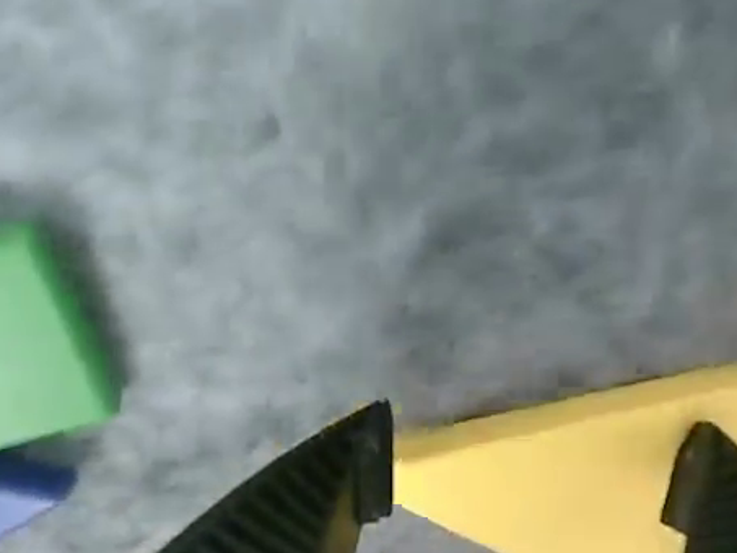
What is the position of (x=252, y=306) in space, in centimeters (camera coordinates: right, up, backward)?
(-1.9, -0.5, -12.2)

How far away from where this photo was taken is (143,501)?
14.3cm

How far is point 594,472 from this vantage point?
0.398 feet

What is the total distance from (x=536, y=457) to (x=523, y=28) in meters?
0.07

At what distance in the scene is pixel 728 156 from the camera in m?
0.10

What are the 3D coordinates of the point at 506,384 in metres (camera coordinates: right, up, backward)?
(0.023, -0.018, -0.123)

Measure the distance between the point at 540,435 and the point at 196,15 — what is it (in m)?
0.08

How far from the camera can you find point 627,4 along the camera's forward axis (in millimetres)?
95

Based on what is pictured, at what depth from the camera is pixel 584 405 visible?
4.71 inches

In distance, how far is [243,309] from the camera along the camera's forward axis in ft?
0.40

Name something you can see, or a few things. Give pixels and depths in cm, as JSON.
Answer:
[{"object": "yellow triangle", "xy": [560, 495], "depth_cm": 12.4}]

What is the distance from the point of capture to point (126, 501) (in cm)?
14.4

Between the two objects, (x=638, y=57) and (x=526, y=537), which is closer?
(x=638, y=57)

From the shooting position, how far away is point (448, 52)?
102 mm

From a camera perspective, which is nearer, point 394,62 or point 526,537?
point 394,62

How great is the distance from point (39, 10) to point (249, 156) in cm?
3.4

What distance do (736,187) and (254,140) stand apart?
0.07m

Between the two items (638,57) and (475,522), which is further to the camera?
(475,522)
